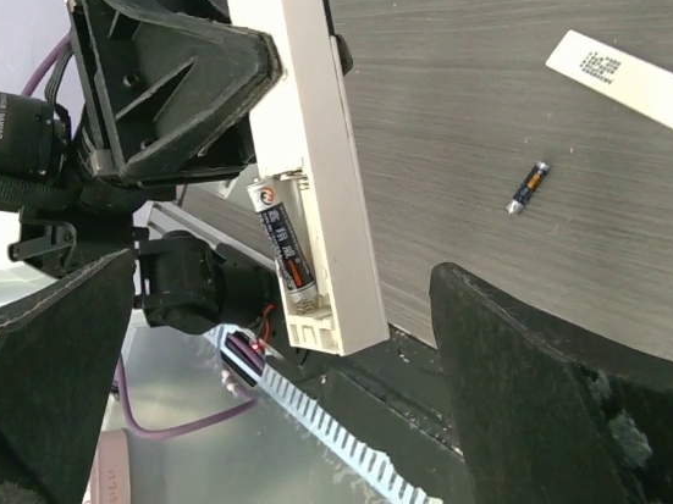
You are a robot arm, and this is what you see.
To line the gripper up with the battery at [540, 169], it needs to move 7.1 in to the right.
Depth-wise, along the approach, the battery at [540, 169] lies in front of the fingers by 7.1 in.
